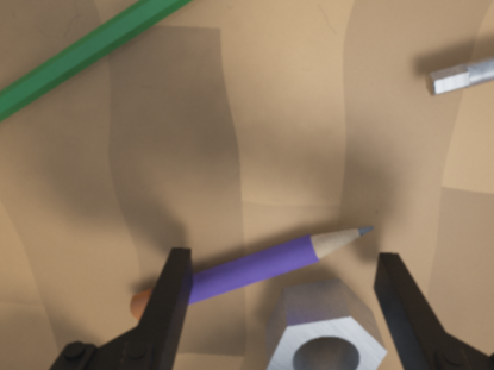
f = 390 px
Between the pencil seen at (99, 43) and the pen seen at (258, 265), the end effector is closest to the pen.
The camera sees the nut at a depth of 16.0 cm.
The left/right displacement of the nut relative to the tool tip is 1.8 cm to the right.
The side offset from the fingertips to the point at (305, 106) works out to 0.6 cm to the right.
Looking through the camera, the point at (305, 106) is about 12.7 cm away.
